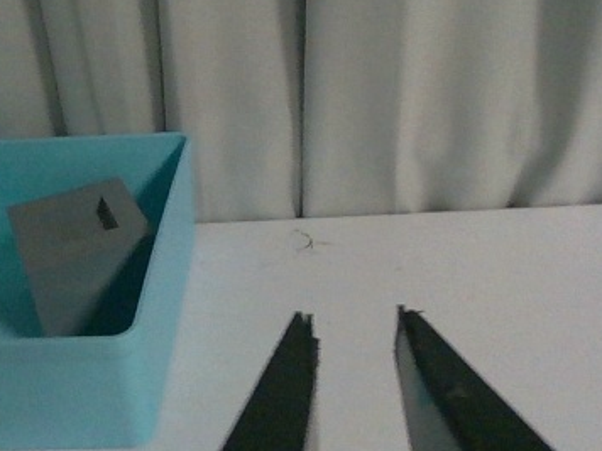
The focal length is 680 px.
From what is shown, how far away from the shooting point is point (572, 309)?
20.50 inches

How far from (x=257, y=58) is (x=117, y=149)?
13.6 centimetres

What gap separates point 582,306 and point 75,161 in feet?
1.362

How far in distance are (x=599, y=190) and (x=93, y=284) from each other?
44.7 cm

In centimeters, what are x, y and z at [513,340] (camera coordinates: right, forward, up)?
(15.2, 49.8, -8.2)

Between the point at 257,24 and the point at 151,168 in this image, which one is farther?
the point at 151,168

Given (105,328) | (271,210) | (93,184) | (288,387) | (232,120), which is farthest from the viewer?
(271,210)

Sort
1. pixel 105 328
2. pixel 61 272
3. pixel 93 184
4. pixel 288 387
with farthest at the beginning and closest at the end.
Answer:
pixel 93 184 → pixel 105 328 → pixel 61 272 → pixel 288 387

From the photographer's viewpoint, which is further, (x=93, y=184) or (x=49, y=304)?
(x=93, y=184)

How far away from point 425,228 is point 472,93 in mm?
127

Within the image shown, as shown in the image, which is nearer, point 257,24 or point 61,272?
point 61,272

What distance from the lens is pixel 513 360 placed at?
0.482 m

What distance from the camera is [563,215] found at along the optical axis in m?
0.617

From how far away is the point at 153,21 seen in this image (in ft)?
1.659

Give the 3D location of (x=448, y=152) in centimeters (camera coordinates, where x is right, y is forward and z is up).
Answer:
(12.8, 58.9, 6.4)

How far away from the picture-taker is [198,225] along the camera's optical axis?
2.015ft

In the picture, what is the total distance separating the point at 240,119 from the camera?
0.554 metres

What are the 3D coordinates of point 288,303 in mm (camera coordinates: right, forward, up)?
(-11, 531, -60)

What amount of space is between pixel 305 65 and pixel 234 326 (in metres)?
0.210

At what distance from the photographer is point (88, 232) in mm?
472

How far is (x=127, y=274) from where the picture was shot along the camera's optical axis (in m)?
0.466

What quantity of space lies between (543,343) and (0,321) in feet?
1.334

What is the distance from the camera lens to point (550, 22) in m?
0.516
